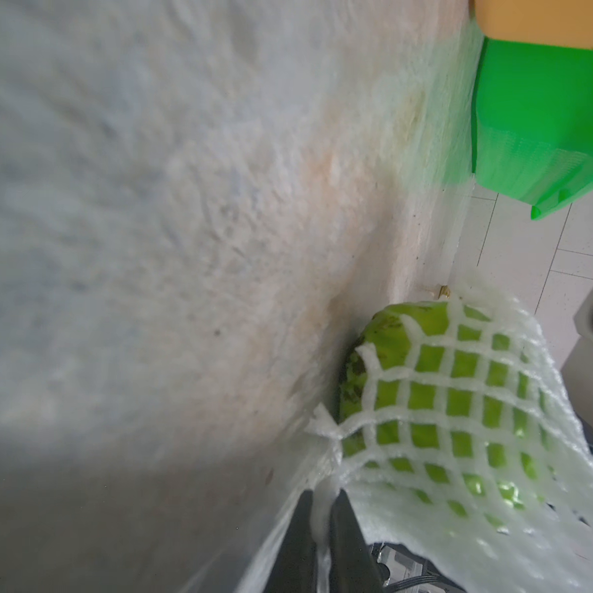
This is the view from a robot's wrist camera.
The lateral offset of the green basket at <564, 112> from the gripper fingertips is 148mm right.
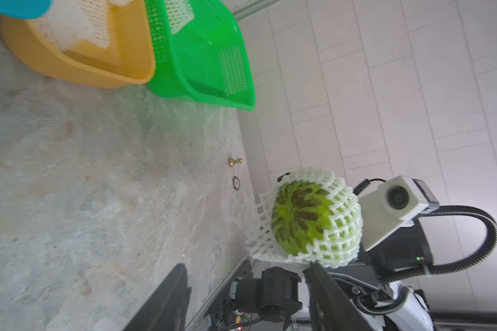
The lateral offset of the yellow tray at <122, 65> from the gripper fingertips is 194mm left.
